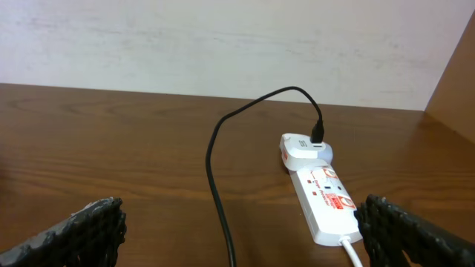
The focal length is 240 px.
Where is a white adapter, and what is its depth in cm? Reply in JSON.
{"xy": [329, 207], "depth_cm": 30.1}
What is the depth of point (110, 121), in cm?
49.6
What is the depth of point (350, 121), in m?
0.564
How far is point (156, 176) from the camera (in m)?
0.360
